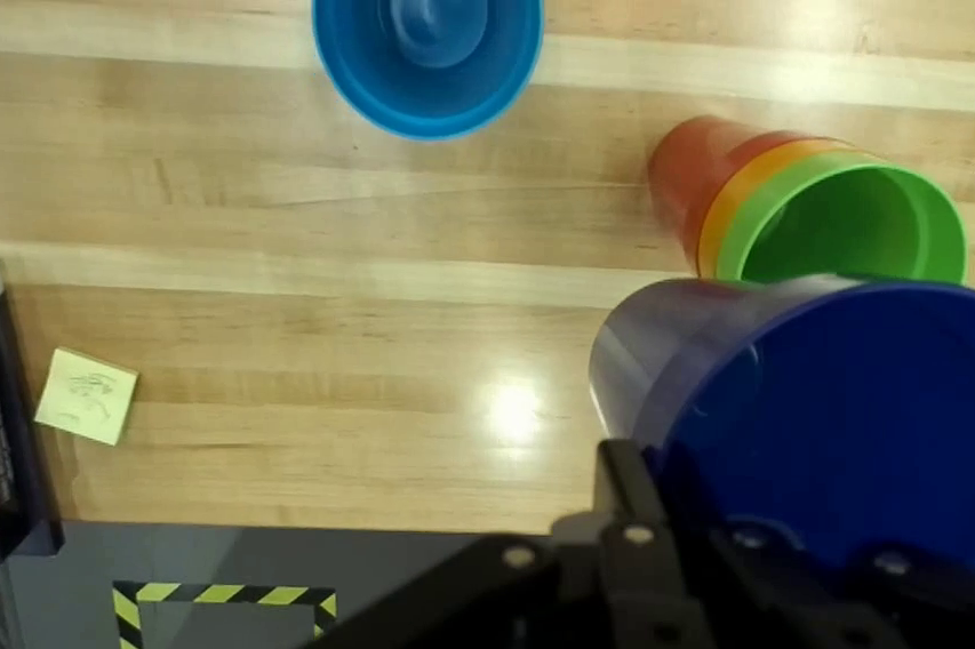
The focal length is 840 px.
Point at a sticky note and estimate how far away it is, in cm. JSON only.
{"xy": [88, 394], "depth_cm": 53.4}
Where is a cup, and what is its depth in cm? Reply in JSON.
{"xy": [874, 413], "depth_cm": 21.4}
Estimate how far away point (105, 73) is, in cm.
46.0
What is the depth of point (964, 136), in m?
0.497
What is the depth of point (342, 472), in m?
0.581
